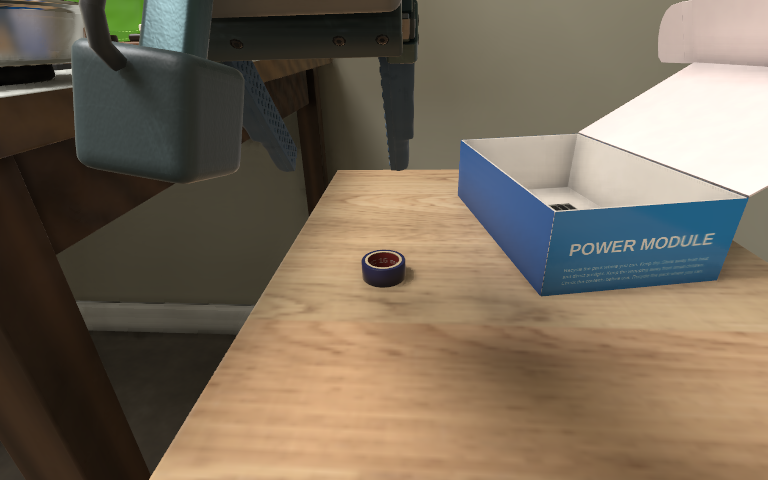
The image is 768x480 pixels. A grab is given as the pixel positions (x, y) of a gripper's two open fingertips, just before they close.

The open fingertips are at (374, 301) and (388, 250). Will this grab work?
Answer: Yes

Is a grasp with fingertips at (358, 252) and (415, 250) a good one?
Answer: No

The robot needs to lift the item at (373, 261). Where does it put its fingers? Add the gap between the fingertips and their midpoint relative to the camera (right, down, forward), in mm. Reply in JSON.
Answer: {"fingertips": [[348, 274], [417, 272]], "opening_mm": 57, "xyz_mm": [-1, 28, 338]}

